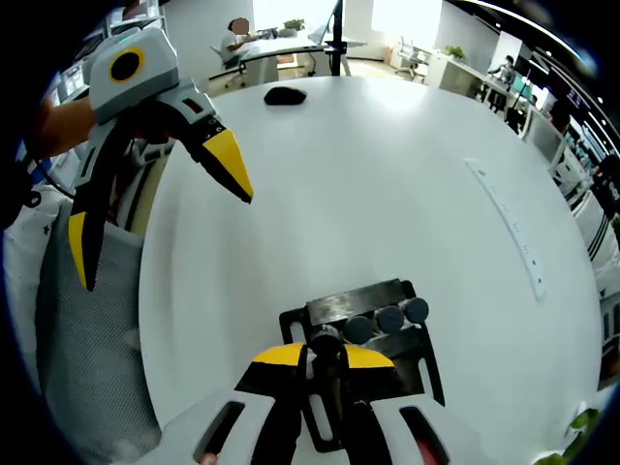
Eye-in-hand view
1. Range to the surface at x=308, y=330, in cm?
The estimated depth of the surface at x=308, y=330 from the camera is 17.7 cm.
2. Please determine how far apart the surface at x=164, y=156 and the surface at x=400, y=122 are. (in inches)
The distance of the surface at x=164, y=156 from the surface at x=400, y=122 is about 50.4 in.
